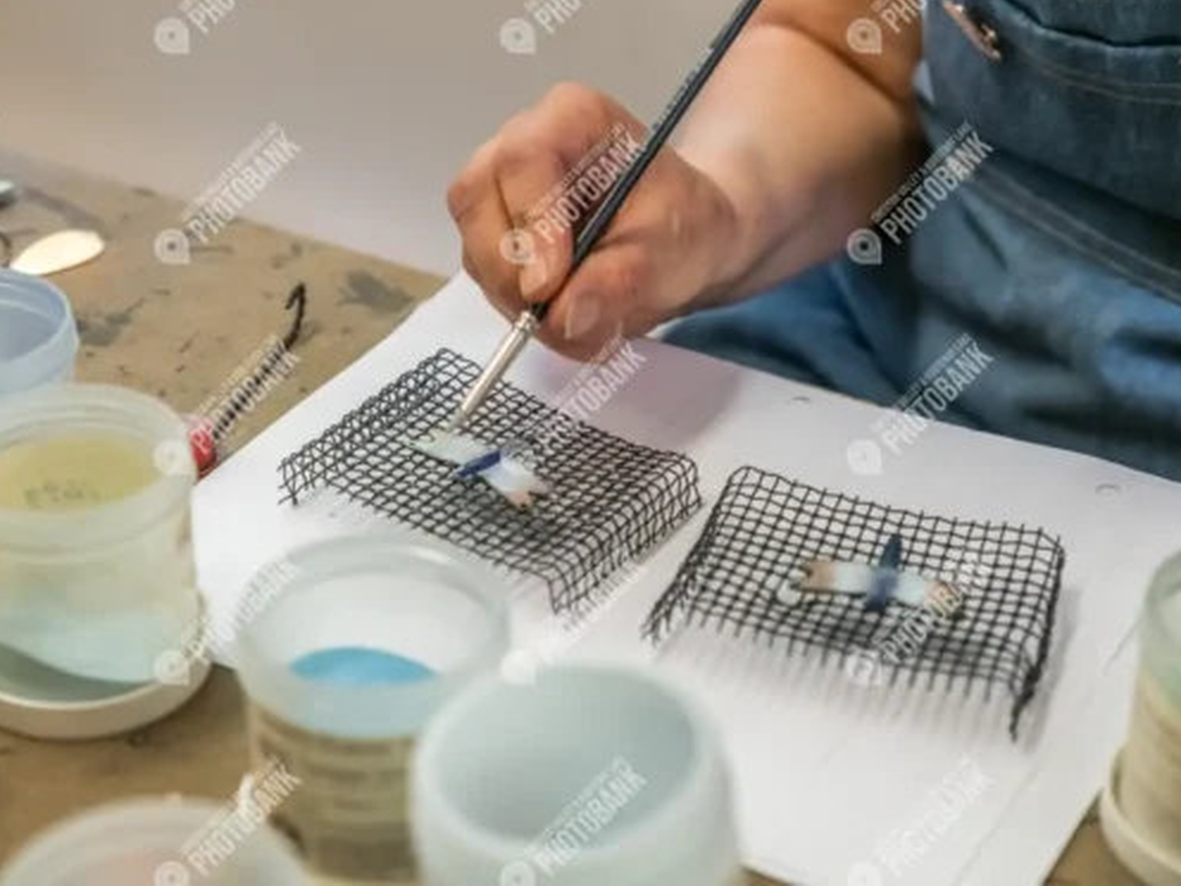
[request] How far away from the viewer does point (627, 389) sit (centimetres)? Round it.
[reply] 77 cm
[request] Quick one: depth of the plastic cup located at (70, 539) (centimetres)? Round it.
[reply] 60 cm
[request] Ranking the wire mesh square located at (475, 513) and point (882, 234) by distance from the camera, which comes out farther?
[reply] point (882, 234)
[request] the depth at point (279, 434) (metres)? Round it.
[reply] 0.73 m
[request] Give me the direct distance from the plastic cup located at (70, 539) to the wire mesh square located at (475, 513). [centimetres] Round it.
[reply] 13 cm
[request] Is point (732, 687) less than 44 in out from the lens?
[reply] yes
